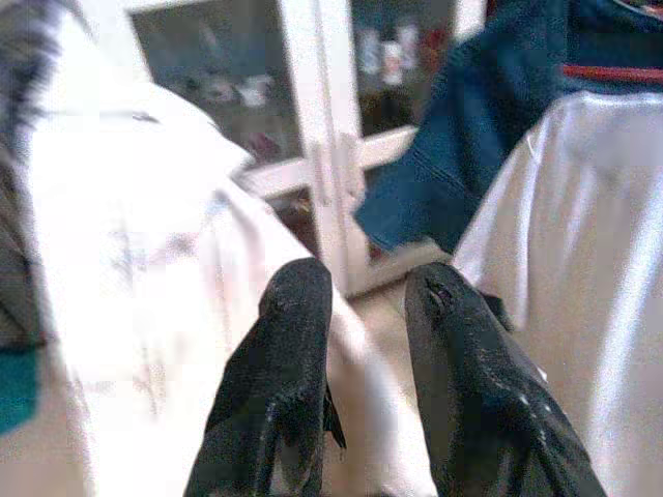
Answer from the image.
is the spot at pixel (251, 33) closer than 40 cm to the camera no
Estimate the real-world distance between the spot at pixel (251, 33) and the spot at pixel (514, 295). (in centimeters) 68.6 cm
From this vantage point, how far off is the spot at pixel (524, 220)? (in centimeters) 36.7 cm
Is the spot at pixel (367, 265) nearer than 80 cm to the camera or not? no
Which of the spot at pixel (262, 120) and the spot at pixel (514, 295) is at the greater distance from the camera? the spot at pixel (262, 120)
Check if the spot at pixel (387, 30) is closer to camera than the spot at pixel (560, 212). no
